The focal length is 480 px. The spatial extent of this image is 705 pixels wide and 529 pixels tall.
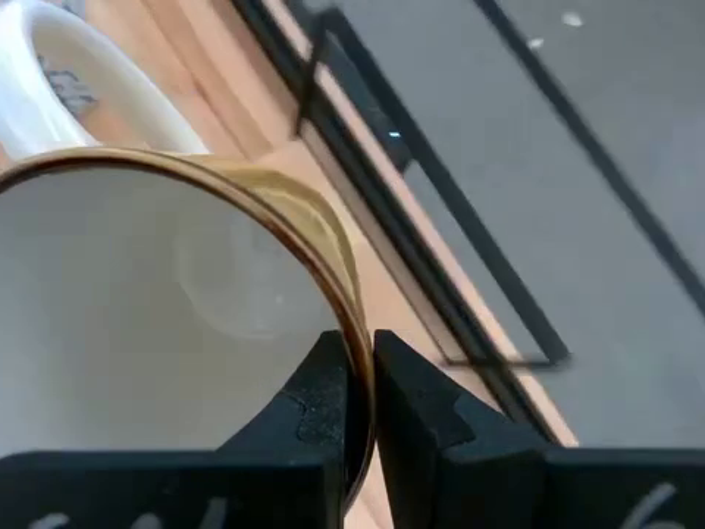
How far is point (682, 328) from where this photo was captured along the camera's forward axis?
1.496m

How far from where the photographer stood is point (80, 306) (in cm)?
11.6

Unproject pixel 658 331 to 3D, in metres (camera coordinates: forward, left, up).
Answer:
(1.475, -0.901, -0.198)

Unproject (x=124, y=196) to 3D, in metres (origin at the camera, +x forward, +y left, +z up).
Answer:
(0.105, 0.052, 0.016)

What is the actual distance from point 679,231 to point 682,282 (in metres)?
0.166

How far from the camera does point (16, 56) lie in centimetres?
9.2

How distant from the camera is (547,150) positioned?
1.523 meters

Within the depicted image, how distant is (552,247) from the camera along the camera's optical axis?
1451 mm

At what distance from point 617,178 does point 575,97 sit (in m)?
0.293

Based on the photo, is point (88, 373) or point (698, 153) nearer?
point (88, 373)

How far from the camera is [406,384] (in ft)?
0.260

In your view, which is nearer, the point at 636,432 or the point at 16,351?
the point at 16,351

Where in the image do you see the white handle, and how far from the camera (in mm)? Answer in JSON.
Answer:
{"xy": [25, 74], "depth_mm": 92}

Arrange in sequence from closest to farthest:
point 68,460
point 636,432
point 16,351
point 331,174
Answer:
point 68,460
point 16,351
point 331,174
point 636,432

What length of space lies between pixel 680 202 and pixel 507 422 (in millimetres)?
1859

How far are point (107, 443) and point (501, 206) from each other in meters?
1.430

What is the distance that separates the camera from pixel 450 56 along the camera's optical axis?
152.1 centimetres

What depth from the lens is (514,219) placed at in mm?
1441
